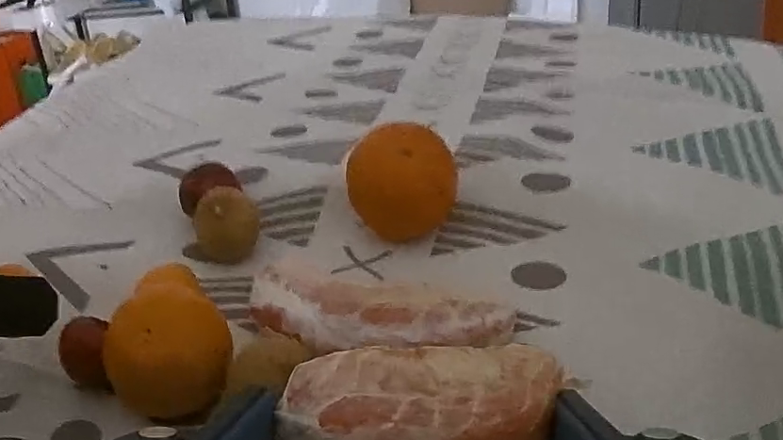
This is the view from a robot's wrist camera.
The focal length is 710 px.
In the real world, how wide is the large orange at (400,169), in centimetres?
4.2 centimetres.
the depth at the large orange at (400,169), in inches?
9.8 inches.
